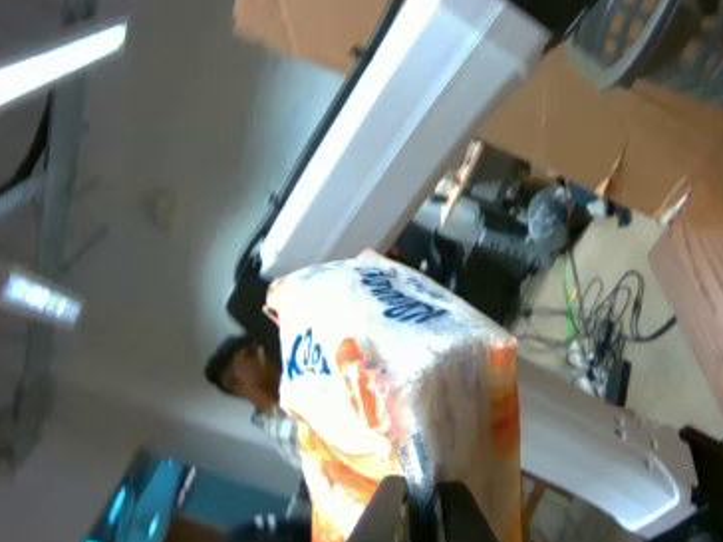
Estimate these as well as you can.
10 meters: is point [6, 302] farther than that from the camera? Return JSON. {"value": false}
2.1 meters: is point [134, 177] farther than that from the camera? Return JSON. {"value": true}
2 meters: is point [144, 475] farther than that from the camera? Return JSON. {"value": true}
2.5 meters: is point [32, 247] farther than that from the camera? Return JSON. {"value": true}
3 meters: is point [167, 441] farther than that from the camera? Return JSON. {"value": true}
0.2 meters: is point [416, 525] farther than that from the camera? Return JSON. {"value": false}
